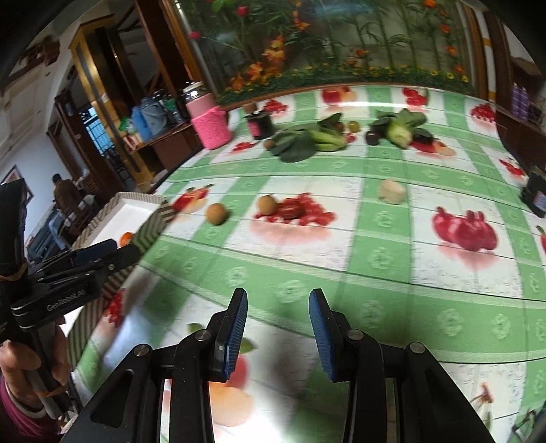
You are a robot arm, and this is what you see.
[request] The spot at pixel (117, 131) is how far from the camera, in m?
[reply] 1.463 m
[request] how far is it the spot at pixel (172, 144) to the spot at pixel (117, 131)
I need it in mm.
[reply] 889 mm
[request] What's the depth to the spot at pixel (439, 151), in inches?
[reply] 9.7 in
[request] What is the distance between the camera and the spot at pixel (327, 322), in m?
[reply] 0.086 m
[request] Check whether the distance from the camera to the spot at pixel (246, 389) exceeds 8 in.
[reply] no
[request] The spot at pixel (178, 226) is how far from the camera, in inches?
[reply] 11.5 in
